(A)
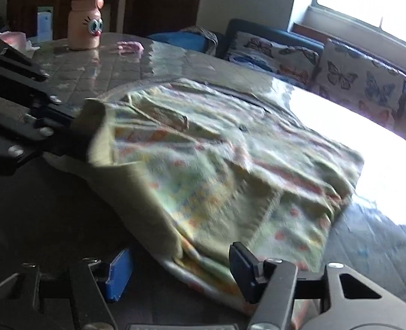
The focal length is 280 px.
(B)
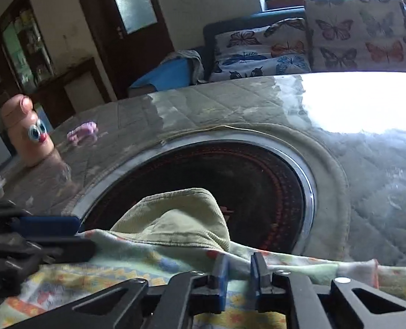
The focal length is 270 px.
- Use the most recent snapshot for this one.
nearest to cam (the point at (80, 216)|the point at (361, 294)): the point at (361, 294)
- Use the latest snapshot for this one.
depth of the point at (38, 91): 2.318 m
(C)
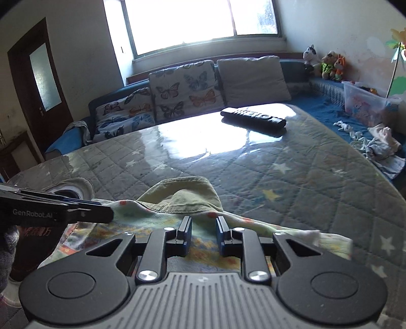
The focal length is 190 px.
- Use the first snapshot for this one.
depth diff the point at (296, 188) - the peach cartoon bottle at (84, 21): -0.296 m
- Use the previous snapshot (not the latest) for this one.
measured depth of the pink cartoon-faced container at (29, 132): 0.488 m
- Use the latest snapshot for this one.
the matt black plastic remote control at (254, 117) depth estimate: 0.379 m
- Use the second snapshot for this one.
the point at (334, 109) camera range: 0.304 m
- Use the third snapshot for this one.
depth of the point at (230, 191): 0.235 m
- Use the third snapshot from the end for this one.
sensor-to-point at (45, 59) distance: 0.519 m
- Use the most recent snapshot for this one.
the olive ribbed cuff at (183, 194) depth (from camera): 0.213 m
